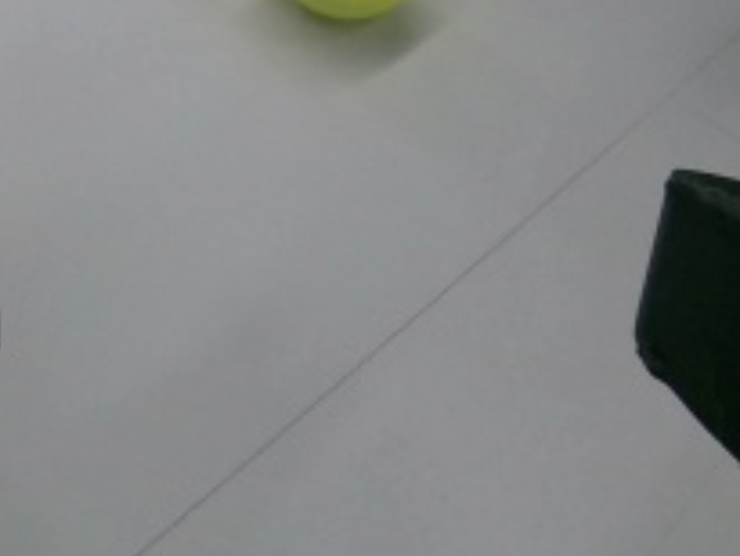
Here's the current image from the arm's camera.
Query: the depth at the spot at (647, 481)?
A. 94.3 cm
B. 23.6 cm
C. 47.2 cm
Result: B
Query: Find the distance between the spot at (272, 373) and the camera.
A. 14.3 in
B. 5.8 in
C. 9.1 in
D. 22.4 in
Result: C
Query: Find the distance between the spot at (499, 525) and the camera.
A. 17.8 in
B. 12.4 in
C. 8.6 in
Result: C
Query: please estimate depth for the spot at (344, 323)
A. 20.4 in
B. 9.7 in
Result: B
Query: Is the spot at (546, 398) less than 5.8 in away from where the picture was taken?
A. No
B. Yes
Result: A
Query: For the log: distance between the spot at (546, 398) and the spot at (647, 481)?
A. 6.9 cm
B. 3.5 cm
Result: B
